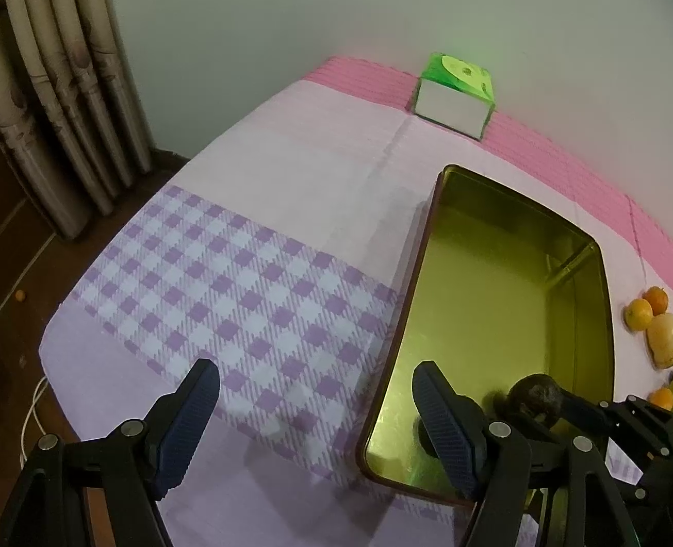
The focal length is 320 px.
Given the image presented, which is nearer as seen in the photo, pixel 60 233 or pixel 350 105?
pixel 350 105

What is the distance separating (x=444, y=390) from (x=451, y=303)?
0.143 meters

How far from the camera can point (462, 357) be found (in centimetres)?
20.4

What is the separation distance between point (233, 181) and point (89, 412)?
0.223 m

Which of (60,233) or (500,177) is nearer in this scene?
(500,177)

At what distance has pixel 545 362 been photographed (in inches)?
8.14

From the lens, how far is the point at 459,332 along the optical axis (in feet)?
0.698

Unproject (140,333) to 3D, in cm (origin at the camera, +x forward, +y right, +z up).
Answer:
(18.6, -13.5, -4.2)

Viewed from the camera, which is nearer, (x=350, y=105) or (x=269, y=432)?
(x=269, y=432)

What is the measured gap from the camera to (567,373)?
8.00 inches

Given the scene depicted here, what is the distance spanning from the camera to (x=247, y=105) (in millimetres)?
621

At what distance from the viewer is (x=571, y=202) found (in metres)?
0.318

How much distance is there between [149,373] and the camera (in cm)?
17.4

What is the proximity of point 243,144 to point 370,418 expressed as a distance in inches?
10.86

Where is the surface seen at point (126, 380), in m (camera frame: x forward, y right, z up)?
(0.168, -0.139, -0.072)

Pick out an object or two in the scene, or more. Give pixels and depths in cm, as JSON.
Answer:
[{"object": "checked cloth", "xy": [231, 281], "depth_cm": 21.4}]

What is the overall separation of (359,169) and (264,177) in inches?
3.46

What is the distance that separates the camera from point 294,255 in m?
0.230
